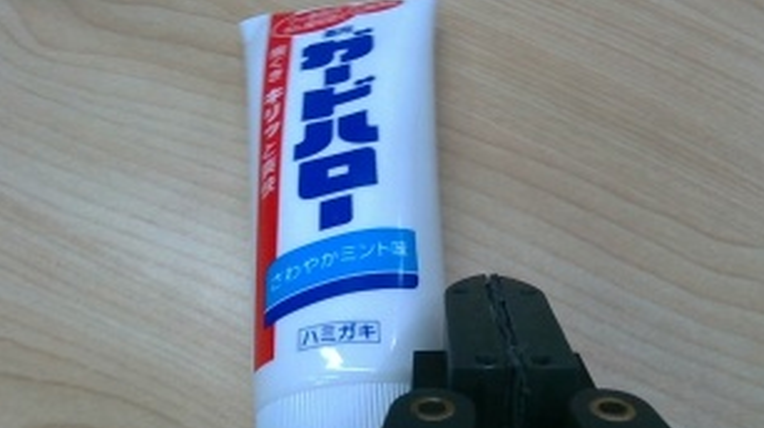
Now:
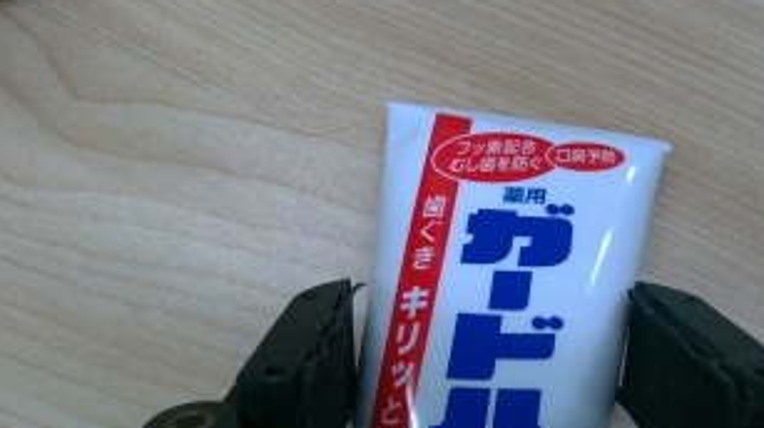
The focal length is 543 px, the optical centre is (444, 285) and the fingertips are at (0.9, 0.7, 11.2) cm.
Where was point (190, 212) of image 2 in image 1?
[168, 70]
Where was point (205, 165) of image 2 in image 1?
[185, 44]
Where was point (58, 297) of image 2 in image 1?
[63, 116]
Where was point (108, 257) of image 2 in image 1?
[106, 94]
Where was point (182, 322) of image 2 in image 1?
[150, 135]
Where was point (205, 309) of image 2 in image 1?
[167, 129]
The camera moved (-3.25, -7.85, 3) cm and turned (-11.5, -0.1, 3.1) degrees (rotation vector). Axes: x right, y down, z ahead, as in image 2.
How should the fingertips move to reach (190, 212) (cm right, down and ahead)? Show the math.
In image 1: (168, 70)
Lens distortion: small
With the camera's turn undone = (168, 70) rotated by (11.5, 0.1, -3.1) degrees = (124, -51)
Shift in y = -51 - 212 = -263 px
Pixels from centre = -51 - 285 = -336 px
Depth = (focal length * move down - pixels from centre * move ahead) / shift = (543 * (-7.85) - (-336) * 3) / (-263) = (-4262.55 - (-1008)) / (-263) = -3254.55 / (-263) = 12.4 cm
Right of the camera = (x - centre x) * depth / focal length = (190 - 444) * 12.4 / 543 = -5.8 cm
Down from the camera = (y - centre y) * depth / focal length = (212 - 285) * 12.4 / 543 = -1.7 cm
From the fingertips = (right, down, depth) - fingertips = (-5.8, -1.7, 12.4) - (0.9, 0.7, 11.2) = (-6.7, -2.4, 1.2) cm
If I closed now, would that point be between the fingertips? no
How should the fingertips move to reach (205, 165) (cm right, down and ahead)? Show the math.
In image 1: (185, 44)
Lens distortion: small
With the camera's turn undone = (185, 44) rotated by (11.5, 0.1, -3.1) degrees = (138, -84)
Shift in y = -84 - 165 = -249 px
Pixels from centre = -84 - 285 = -369 px
Depth = (focal length * move down - pixels from centre * move ahead) / shift = (543 * (-7.85) - (-369) * 3) / (-249) = (-4262.55 - (-1107)) / (-249) = -3155.55 / (-249) = 12.7 cm
Right of the camera = (x - centre x) * depth / focal length = (205 - 444) * 12.7 / 543 = -5.6 cm
Down from the camera = (y - centre y) * depth / focal length = (165 - 285) * 12.7 / 543 = -2.8 cm
From the fingertips = (right, down, depth) - fingertips = (-5.6, -2.8, 12.7) - (0.9, 0.7, 11.2) = (-6.5, -3.5, 1.5) cm
If I closed now, would that point be between the fingertips? no
